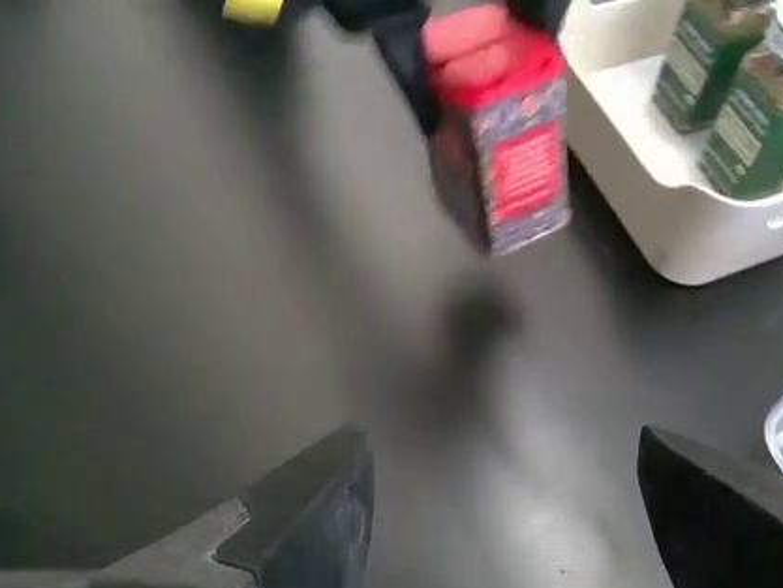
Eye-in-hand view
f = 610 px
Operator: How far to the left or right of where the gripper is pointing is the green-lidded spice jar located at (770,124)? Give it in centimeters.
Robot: From here, 15.4 centimetres right.
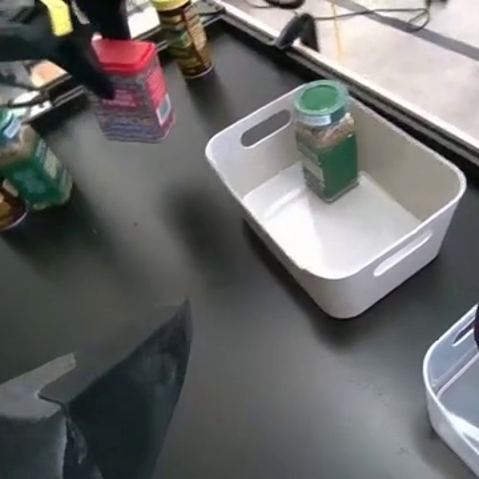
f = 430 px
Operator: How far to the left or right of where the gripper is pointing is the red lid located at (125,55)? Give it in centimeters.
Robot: From here, 16.3 centimetres left.
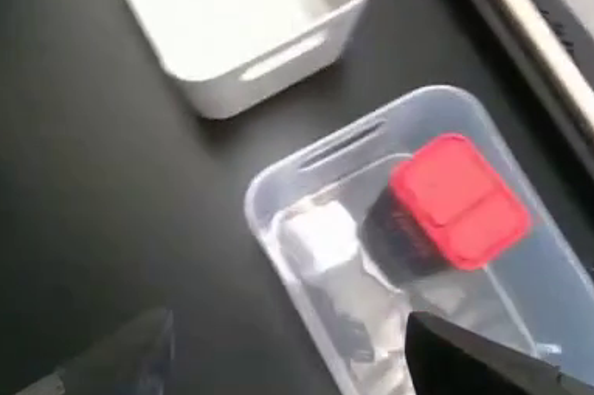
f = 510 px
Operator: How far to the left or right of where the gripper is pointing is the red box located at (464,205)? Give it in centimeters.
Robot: From here, 10.0 centimetres right.
